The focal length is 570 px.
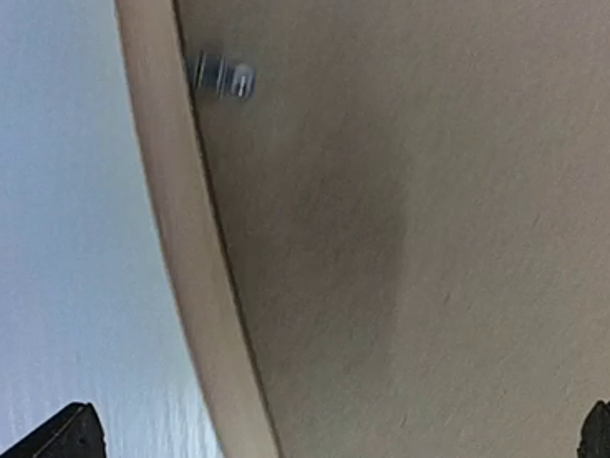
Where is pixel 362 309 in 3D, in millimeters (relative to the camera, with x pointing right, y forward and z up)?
(17, 165, -24)

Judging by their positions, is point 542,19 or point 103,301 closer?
point 103,301

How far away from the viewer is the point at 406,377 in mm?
171

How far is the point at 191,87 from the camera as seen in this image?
147 mm

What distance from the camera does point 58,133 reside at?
0.143 meters

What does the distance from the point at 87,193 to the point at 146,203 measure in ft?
0.055

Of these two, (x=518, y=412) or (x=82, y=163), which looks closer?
(x=82, y=163)

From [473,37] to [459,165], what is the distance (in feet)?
0.138

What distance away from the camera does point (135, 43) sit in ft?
0.465

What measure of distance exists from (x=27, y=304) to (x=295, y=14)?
11.2 centimetres

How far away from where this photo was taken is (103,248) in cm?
14.9

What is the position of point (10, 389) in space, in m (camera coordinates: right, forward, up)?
(-0.084, 0.144, -0.048)

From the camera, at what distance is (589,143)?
0.183m

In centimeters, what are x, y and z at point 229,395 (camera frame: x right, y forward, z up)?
(-2.2, 15.6, -4.8)

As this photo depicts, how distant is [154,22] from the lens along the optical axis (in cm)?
14.2

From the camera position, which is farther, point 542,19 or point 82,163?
point 542,19

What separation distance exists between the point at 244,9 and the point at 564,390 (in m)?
0.171

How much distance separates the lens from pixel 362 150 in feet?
0.527

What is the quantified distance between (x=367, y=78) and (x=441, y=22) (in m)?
0.033

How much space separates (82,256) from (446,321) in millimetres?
110

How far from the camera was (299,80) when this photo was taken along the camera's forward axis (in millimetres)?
154
